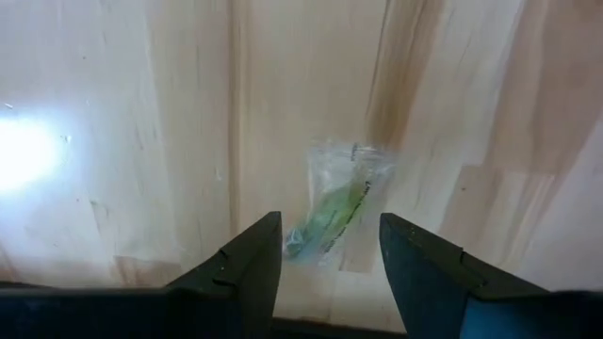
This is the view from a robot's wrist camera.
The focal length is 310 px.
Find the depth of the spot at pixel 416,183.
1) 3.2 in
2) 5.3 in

2)

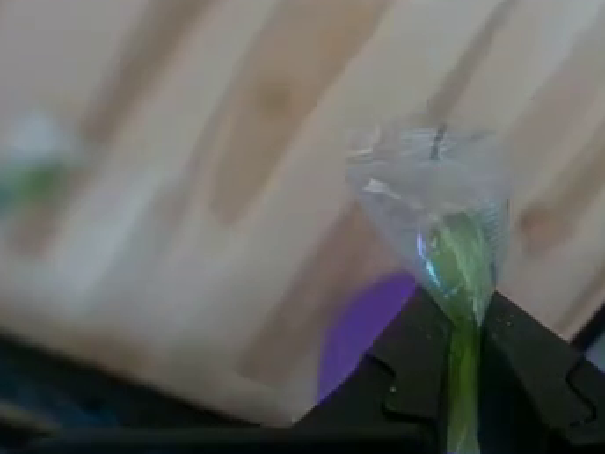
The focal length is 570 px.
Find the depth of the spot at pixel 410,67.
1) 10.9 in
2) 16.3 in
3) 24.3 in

1)

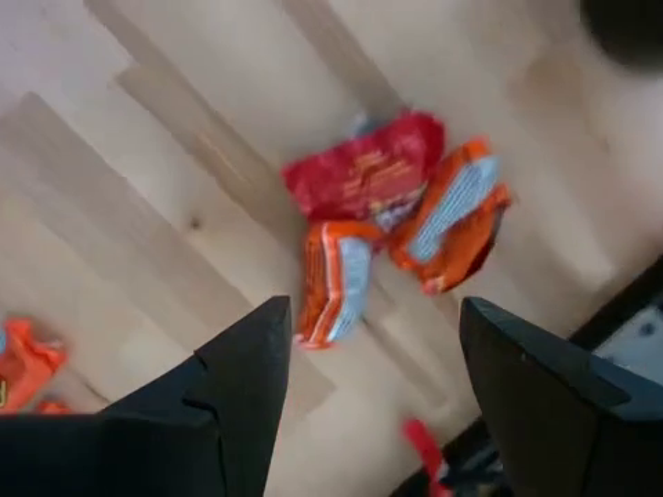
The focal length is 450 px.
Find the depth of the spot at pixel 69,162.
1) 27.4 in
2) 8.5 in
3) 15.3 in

2)

